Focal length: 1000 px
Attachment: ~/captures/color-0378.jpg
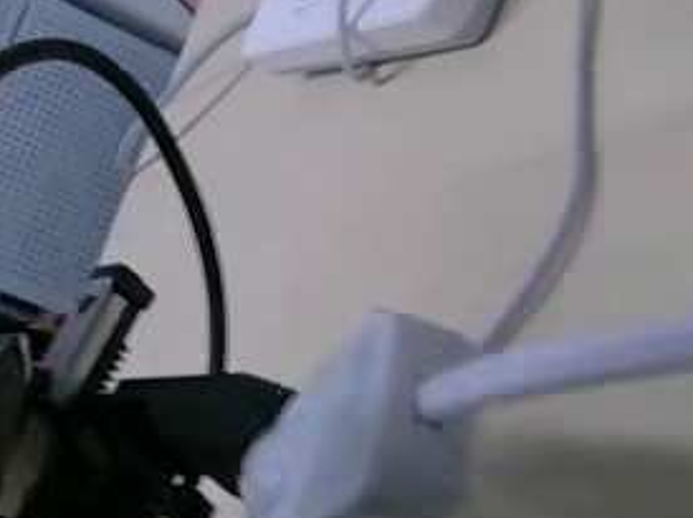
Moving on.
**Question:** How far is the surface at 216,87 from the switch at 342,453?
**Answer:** around 56.4 centimeters

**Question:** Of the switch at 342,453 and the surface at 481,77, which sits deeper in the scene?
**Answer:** the surface at 481,77

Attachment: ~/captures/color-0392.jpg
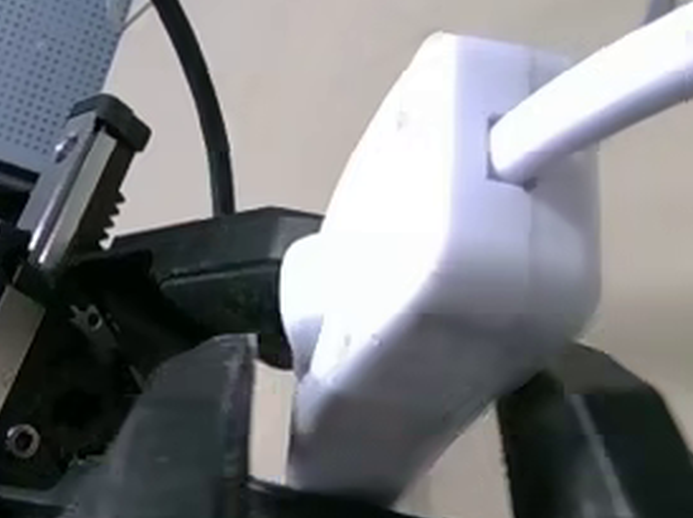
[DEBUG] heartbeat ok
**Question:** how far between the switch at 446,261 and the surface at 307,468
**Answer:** around 3.7 centimeters

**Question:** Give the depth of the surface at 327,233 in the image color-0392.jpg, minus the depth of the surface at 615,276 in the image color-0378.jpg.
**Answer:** -17.7 centimeters

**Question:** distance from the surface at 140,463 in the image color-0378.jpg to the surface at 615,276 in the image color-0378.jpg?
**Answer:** around 13.4 centimeters

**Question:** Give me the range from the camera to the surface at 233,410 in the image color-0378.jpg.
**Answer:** around 18.5 centimeters

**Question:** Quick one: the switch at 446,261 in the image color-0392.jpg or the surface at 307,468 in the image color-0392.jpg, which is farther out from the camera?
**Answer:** the surface at 307,468 in the image color-0392.jpg

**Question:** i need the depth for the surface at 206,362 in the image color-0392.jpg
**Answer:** around 8.0 centimeters

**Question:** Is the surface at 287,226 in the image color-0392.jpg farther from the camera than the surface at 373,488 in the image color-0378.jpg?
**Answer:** yes

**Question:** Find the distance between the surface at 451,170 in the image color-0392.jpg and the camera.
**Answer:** around 7.2 centimeters

